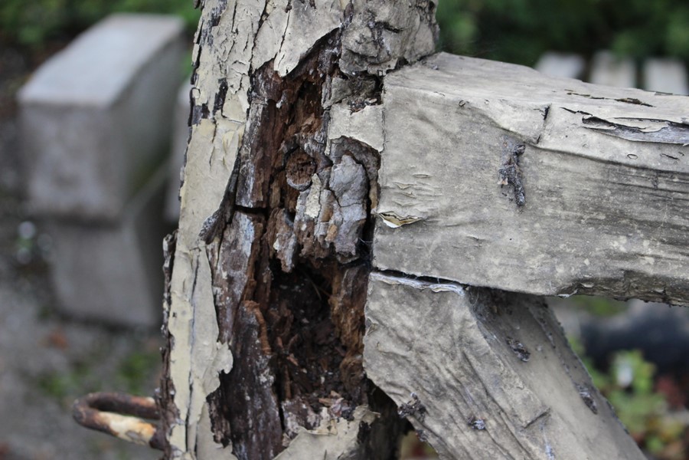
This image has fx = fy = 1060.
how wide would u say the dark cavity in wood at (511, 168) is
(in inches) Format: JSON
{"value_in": 0.3}

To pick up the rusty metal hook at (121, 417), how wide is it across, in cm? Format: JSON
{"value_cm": 2.2}

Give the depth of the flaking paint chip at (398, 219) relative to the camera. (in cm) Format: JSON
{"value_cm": 44.1}

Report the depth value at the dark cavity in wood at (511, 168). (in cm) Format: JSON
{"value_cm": 42.0}

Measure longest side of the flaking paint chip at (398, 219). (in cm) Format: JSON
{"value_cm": 1.8}

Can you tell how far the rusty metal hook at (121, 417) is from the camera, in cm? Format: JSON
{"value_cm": 53.9}

